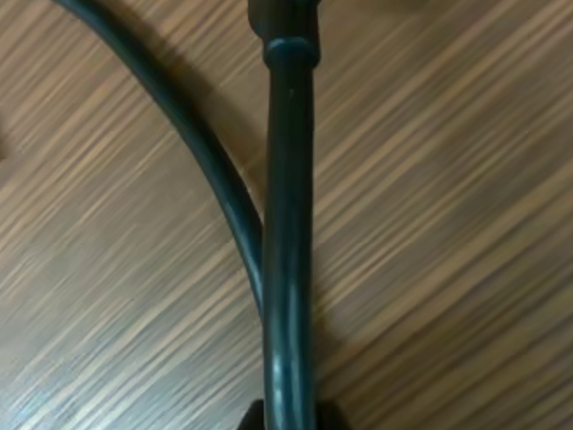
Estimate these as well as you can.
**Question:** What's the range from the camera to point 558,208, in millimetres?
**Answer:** 93 mm.

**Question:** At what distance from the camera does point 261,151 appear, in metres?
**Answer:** 0.110 m.

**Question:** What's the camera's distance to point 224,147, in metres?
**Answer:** 0.112 m.

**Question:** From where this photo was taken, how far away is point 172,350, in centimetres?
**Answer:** 11.0 cm.

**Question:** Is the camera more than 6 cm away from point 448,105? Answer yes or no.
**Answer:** Yes.

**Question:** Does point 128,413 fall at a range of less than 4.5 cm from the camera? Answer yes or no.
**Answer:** No.

